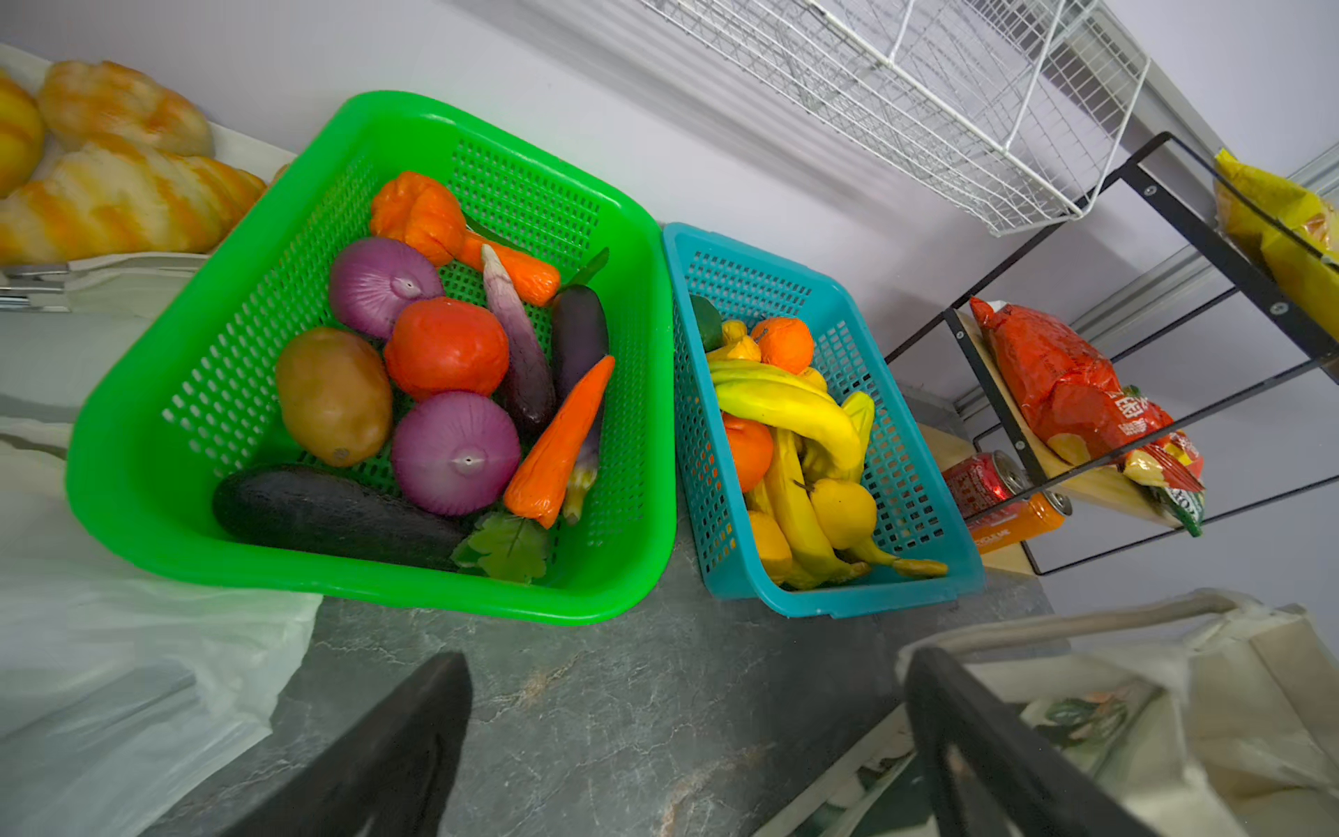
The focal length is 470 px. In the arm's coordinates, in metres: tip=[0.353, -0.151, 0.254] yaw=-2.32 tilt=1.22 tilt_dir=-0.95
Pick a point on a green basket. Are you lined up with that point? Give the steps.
Green basket: at (178, 420)
Spot straight below the gripper: (459, 782)
Error right in the image: about -0.169 m
Error up in the image: about 0.116 m
Image right, in the arm's axes = (cos(yaw), sin(yaw)) = (cos(-2.32), sin(-2.32)) = (-0.681, -0.732)
Image up, in the arm's axes = (-sin(yaw), cos(yaw)) = (0.732, -0.681)
Move = error right * image right + error up * image up = -0.169 * (-0.681, -0.732) + 0.116 * (0.732, -0.681) = (0.200, 0.045) m
Goal = tip + move = (0.353, -0.151) + (0.200, 0.045) = (0.553, -0.106) m
Distance to move = sqrt(0.200^2 + 0.045^2) = 0.205 m
Lined up (within 0.02 m)? 0.205 >= 0.02, so no
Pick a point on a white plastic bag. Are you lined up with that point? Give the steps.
White plastic bag: at (146, 667)
Spot straight below the gripper: (459, 782)
Error right in the image: about -0.131 m
Error up in the image: about 0.025 m
Image right, in the arm's axes = (cos(yaw), sin(yaw)) = (cos(-2.32), sin(-2.32)) = (-0.681, -0.732)
Image up, in the arm's axes = (-sin(yaw), cos(yaw)) = (0.732, -0.681)
Move = error right * image right + error up * image up = -0.131 * (-0.681, -0.732) + 0.025 * (0.732, -0.681) = (0.108, 0.079) m
Goal = tip + move = (0.353, -0.151) + (0.108, 0.079) = (0.461, -0.072) m
Distance to move = sqrt(0.108^2 + 0.079^2) = 0.134 m
Lined up (within 0.02 m)? 0.134 >= 0.02, so no
